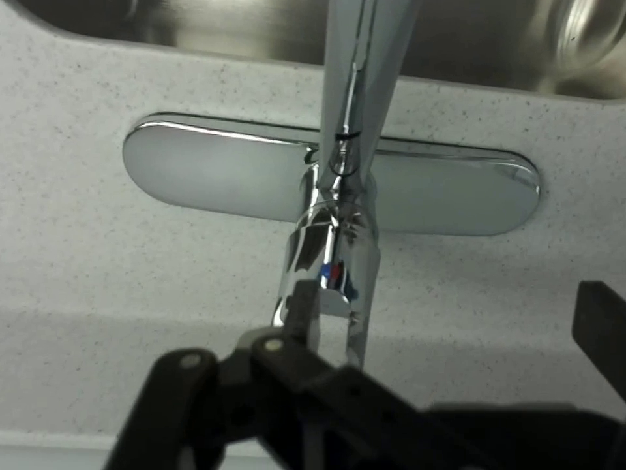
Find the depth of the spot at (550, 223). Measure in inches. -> 12.2 in
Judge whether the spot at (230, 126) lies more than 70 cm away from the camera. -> no
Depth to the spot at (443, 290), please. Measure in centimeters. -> 35.0 cm
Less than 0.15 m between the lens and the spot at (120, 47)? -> no
